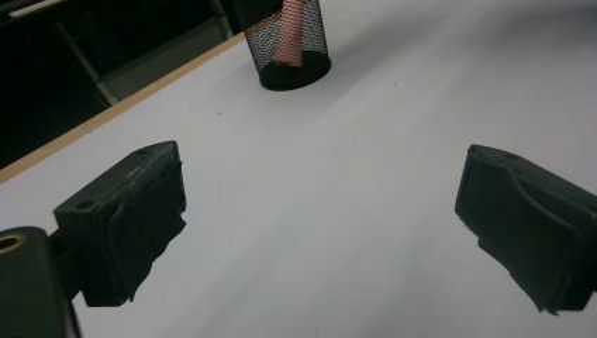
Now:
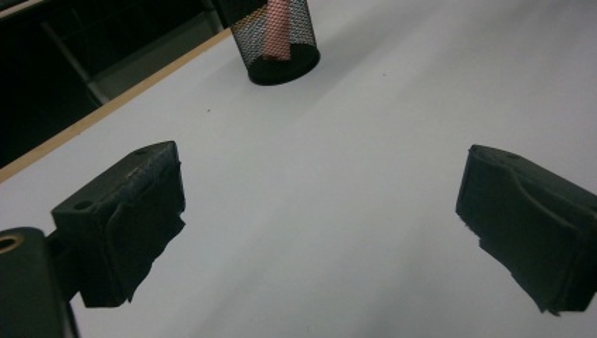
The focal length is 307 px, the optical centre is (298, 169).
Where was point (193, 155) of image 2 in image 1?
[203, 157]
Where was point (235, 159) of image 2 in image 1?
[245, 163]
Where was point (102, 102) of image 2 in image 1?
[110, 102]
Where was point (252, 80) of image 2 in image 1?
[263, 86]
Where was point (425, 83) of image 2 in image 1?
[437, 94]
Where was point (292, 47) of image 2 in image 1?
[304, 54]
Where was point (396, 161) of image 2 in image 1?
[407, 170]
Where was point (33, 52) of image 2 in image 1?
[46, 51]
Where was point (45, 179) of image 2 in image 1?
[55, 175]
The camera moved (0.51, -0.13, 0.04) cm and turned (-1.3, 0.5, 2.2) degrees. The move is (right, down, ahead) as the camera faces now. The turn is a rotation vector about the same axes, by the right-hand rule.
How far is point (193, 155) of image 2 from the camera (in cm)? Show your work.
In image 1: (203, 157)
Lens distortion: small
Corrected for the turn = (203, 157) rotated by (1.3, -0.5, -2.2) degrees = (199, 154)
Parallax in x = 199 − 193 = 6 px, too small to triangulate
Depth by eye ≈ 26.8 cm
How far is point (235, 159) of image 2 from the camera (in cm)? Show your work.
In image 1: (245, 163)
Lens distortion: small
Corrected for the turn = (245, 163) rotated by (1.3, -0.5, -2.2) degrees = (242, 158)
Parallax in x = 242 − 235 = 7 px, too small to triangulate
Depth by eye ≈ 24.8 cm
